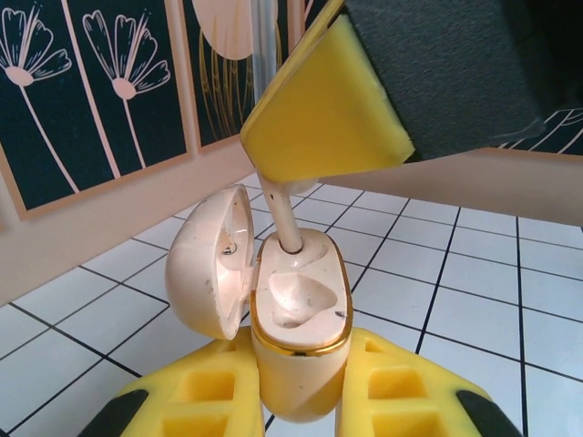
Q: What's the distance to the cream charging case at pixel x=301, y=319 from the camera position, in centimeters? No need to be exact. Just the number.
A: 8
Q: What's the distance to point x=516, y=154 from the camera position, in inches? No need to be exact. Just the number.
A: 27
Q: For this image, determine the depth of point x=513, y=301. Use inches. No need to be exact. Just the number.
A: 18
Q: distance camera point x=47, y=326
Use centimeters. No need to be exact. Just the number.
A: 44
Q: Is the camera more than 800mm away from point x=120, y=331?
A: No
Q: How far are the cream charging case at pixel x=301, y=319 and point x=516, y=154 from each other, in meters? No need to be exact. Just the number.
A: 0.77
